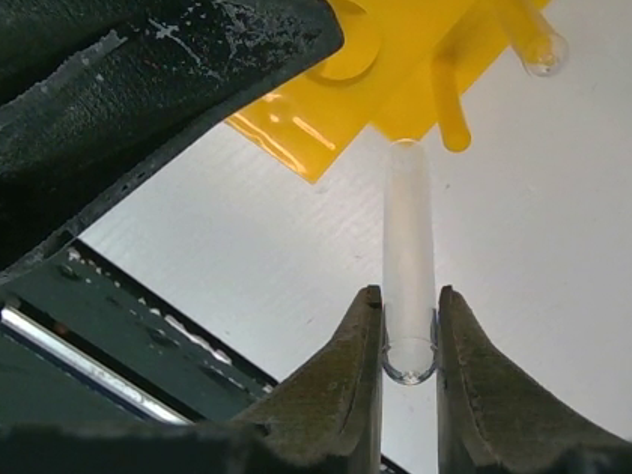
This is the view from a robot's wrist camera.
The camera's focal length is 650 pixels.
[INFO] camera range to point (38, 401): 35.2 cm.
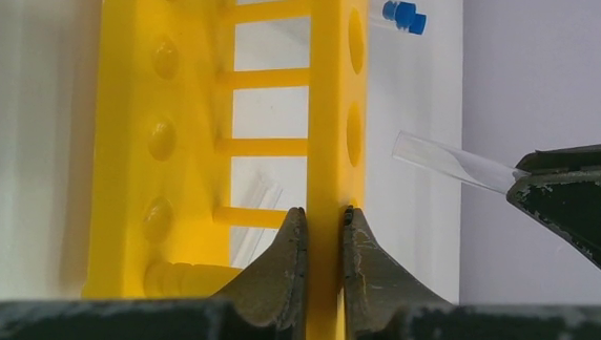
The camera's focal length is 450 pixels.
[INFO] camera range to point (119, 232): 16.0 cm.
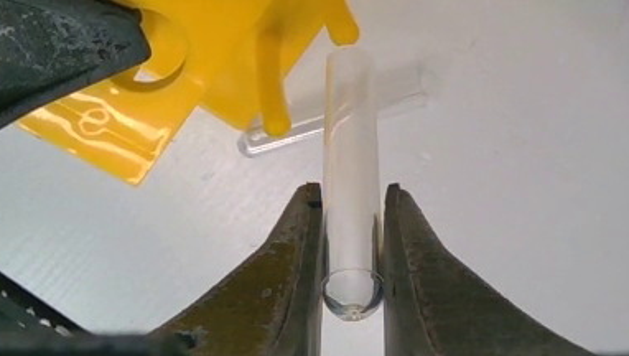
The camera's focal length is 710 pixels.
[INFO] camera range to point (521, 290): 31.0 cm.
